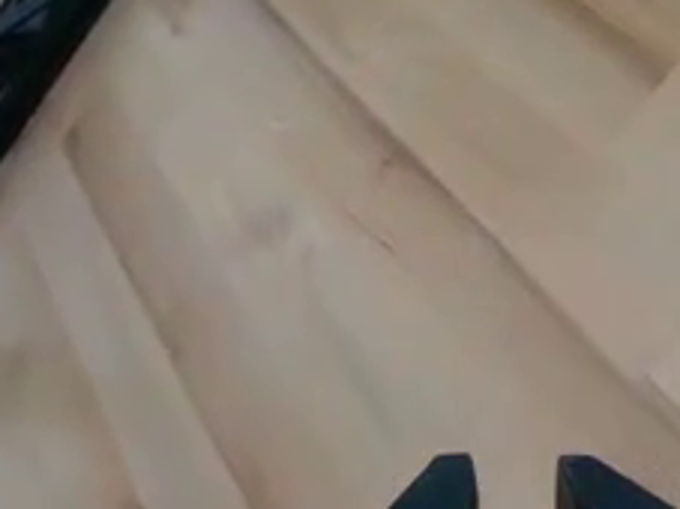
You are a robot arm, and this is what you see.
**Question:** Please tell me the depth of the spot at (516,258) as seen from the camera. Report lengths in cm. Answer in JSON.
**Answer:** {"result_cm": 32.4}

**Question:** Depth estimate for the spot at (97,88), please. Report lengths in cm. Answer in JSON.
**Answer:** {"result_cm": 54.6}

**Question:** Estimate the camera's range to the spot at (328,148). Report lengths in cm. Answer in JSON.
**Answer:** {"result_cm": 40.5}

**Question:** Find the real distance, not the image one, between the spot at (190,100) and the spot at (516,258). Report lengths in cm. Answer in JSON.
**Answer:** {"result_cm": 22.0}

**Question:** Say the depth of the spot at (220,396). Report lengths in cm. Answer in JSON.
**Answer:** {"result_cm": 40.0}

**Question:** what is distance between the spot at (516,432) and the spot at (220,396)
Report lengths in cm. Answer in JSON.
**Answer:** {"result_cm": 14.3}

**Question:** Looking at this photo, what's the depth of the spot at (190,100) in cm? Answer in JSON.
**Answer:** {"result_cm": 48.4}

